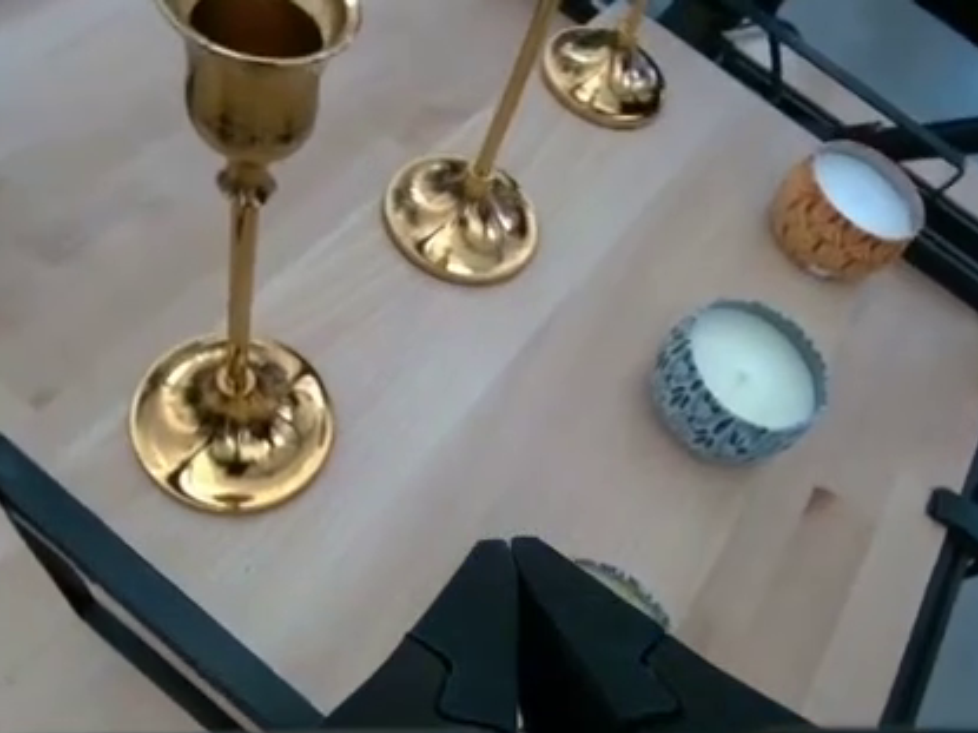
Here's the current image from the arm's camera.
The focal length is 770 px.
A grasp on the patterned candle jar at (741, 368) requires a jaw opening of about 6.0 cm.
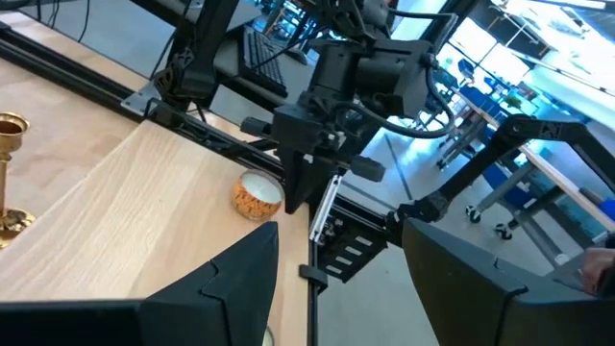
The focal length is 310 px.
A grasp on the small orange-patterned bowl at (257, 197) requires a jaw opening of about 5.6 cm.
